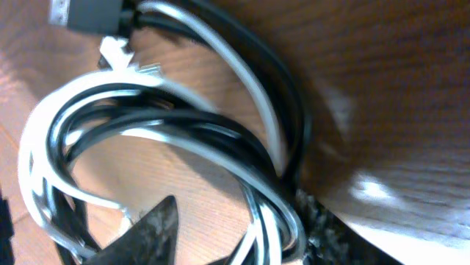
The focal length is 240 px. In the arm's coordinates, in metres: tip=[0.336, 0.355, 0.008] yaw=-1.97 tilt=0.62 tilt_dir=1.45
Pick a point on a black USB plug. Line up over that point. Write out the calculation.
Black USB plug: pixel (87, 15)
Spot straight below the gripper: (255, 191)
Gap right in the picture ≈ -0.068 m
Gap up in the picture ≈ 0.069 m
Picture right, in the arm's axes = (cos(yaw), sin(yaw)) = (cos(-1.97), sin(-1.97)) = (-0.389, -0.921)
Picture up, in the arm's axes = (-sin(yaw), cos(yaw)) = (0.921, -0.389)
Move = gap right × picture right + gap up × picture up = -0.068 × (-0.389, -0.921) + 0.069 × (0.921, -0.389) = (0.090, 0.036) m
Target = tip + move = (0.336, 0.355) + (0.090, 0.036) = (0.426, 0.391) m
Distance to move = √(0.090² + 0.036²) = 0.097 m
Lined up to begin with (within 0.02 m)? 0.097 ≥ 0.02, so no
